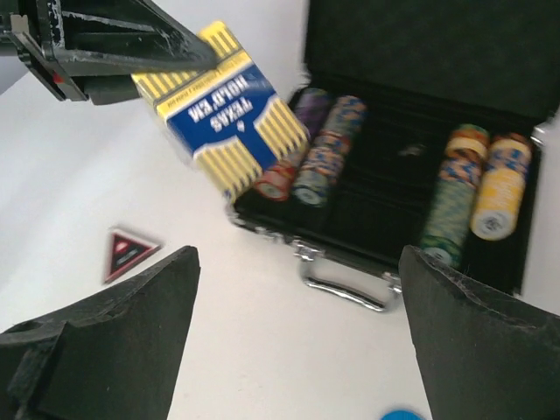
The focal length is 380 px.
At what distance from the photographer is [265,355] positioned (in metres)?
0.366

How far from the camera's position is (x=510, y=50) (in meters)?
0.381

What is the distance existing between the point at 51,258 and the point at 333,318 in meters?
0.338

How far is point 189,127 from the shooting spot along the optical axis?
8.89 inches

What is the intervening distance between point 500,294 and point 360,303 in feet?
0.943

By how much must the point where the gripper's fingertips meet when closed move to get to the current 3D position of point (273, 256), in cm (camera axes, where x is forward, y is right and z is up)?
(26.6, -1.5, -3.4)

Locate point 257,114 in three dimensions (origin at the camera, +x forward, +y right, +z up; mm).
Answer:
(232, -13, 58)

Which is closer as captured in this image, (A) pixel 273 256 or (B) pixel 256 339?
(B) pixel 256 339

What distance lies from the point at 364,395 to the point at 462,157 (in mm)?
257

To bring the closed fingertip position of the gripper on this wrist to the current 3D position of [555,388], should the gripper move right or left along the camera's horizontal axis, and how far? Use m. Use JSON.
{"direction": "right", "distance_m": 0.035}

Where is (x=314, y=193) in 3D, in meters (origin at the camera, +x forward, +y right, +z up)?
(0.400, 0.037, 0.017)

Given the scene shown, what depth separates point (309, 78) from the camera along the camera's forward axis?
0.483 metres

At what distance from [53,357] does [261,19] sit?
2.137ft

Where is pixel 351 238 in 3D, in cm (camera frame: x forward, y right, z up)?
(39.8, 7.6, -3.0)

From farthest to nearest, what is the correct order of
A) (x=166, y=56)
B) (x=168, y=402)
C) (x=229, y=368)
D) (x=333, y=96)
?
(x=333, y=96)
(x=229, y=368)
(x=166, y=56)
(x=168, y=402)

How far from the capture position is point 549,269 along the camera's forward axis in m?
0.360

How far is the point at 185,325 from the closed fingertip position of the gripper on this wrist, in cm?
5.0

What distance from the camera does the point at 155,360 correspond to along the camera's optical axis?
0.341 ft

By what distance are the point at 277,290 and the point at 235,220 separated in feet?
0.285

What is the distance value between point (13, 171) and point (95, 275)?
0.226 m

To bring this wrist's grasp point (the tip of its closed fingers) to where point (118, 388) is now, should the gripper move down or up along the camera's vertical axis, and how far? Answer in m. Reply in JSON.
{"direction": "down", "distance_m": 0.022}

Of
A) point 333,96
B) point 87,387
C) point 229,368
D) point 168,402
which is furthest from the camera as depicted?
point 333,96

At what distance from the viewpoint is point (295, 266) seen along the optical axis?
406mm

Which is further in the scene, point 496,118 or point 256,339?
point 496,118

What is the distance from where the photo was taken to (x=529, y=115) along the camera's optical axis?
0.400 m

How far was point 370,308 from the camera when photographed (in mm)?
365

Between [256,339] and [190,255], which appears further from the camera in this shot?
[256,339]
